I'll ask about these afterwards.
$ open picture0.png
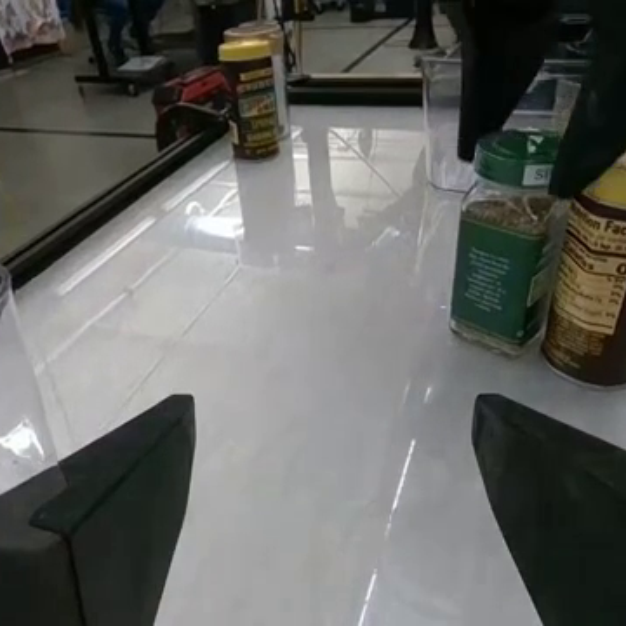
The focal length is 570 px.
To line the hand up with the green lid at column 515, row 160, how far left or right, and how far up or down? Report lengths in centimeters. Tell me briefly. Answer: That's 9.0 cm to the right and 3.7 cm up.
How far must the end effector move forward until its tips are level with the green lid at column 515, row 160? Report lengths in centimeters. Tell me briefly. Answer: Approx. 15.7 cm.
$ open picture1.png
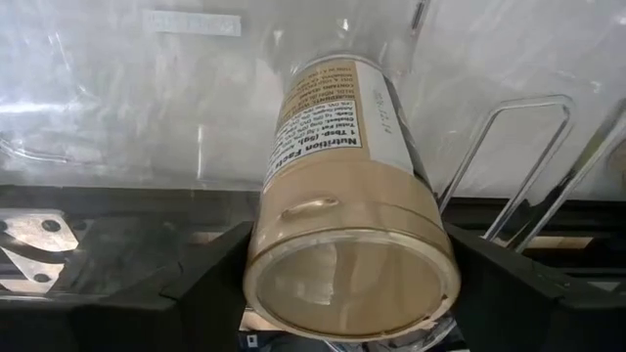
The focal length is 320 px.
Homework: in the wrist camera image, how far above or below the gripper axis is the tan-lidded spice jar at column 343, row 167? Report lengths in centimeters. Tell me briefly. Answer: You need 3.0 cm up.
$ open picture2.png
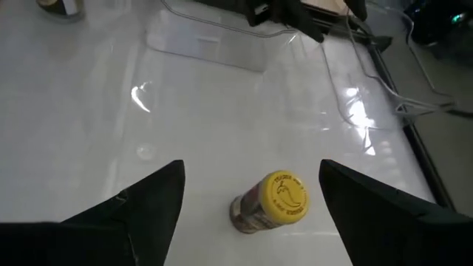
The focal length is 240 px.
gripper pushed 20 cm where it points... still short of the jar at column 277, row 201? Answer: No
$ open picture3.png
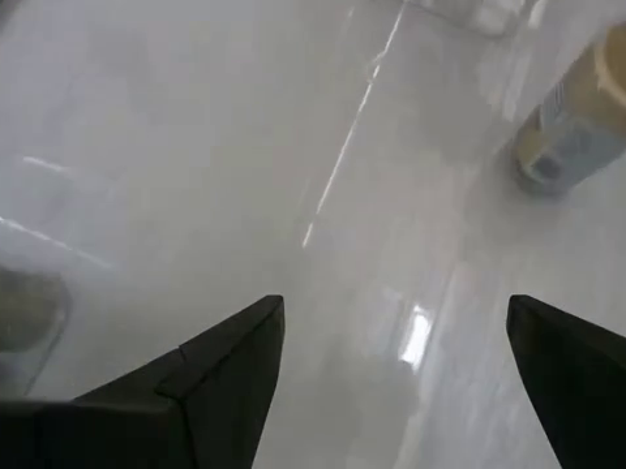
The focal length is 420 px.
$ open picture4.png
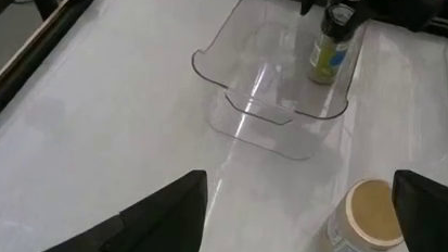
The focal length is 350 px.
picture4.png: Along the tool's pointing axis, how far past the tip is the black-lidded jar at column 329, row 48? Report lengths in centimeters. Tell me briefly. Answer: The black-lidded jar at column 329, row 48: 36.6 cm.
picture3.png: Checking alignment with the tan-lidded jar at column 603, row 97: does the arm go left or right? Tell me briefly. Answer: Hmm, right.
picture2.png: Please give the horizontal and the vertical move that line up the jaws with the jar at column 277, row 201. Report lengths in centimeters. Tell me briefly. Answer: Roughly 2.8 cm to the right and 8.1 cm down.
